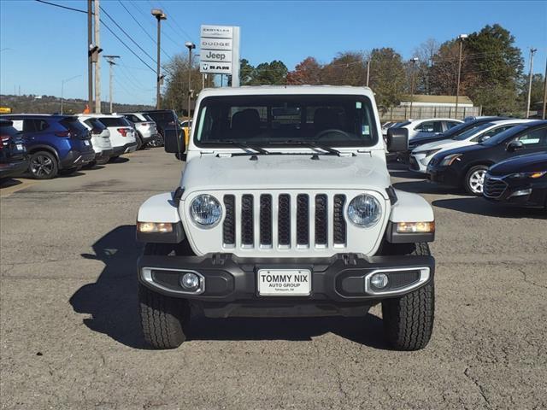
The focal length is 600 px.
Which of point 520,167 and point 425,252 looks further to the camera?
point 520,167

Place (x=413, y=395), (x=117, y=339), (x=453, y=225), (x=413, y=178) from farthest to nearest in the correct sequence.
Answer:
(x=413, y=178), (x=453, y=225), (x=117, y=339), (x=413, y=395)

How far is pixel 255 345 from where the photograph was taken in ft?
15.0

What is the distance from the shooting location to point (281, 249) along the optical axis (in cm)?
389

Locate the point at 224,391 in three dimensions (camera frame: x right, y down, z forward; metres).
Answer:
(-0.31, 1.19, 3.81)

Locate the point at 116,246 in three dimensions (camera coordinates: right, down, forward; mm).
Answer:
(-2130, 563, 8086)

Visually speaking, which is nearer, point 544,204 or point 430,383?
point 430,383

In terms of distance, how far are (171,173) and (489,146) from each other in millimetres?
9379

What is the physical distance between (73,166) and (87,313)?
38.5ft

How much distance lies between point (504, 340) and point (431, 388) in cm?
111

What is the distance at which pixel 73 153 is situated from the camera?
52.9 ft

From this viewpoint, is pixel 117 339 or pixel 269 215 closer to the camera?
pixel 269 215

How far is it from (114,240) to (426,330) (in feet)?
17.8

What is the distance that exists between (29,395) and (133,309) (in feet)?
5.61

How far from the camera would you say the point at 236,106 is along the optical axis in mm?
5223

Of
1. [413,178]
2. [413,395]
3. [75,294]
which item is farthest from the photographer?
[413,178]

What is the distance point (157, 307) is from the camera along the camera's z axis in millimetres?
4168

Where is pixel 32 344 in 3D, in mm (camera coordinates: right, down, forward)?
(-1878, 1087, 4633)

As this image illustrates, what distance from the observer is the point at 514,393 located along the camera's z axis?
371 centimetres

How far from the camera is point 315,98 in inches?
206

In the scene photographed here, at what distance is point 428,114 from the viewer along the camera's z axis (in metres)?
71.5

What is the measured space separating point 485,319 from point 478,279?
1305 mm

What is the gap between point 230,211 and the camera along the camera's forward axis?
393 centimetres
